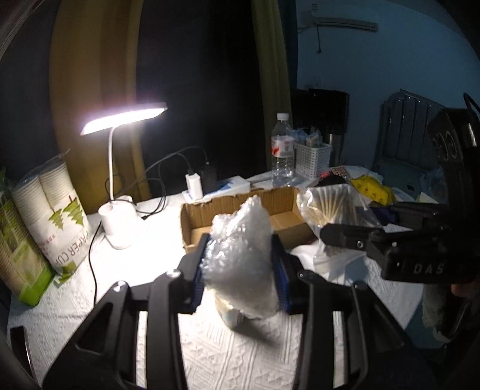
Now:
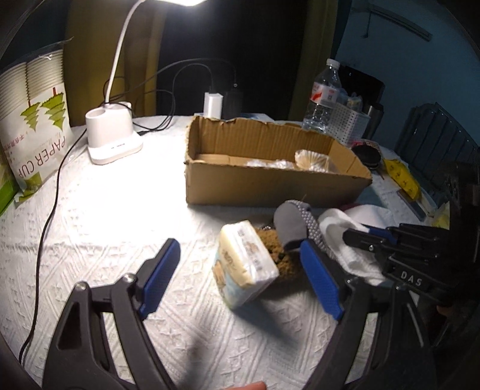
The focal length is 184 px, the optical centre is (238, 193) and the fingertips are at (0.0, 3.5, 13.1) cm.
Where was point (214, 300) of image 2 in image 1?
[220, 325]
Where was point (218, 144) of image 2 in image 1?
[204, 219]
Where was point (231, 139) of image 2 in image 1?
[212, 213]
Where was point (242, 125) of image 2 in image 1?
[218, 202]
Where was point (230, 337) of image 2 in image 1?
[233, 346]
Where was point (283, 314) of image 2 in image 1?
[265, 327]
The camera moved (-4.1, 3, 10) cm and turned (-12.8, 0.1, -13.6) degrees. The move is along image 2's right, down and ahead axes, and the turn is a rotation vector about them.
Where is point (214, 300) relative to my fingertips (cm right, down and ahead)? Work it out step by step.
Match in image 1: (220, 325)
Lens distortion: too large to triangulate
Depth by eye: about 13.8 cm
Right of the camera: about -2.0 cm
Down from the camera: about 9.2 cm
Offset = (right, down, depth) - fingertips = (-2.0, 9.2, 13.8) - (0.0, 3.5, 13.1) = (-2.0, 5.7, 0.7) cm
Between the fingers? no
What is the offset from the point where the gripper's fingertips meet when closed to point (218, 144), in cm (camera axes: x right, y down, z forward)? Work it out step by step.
Match in image 1: (204, 219)
Lens distortion: too large to triangulate
Depth by eye: about 28.6 cm
Right of the camera: about -3.2 cm
Down from the camera: about -7.9 cm
Offset = (right, down, depth) - fingertips = (-3.2, -7.9, 28.6) - (0.0, 3.5, 13.1) = (-3.2, -11.4, 15.5) cm
Between the fingers? no
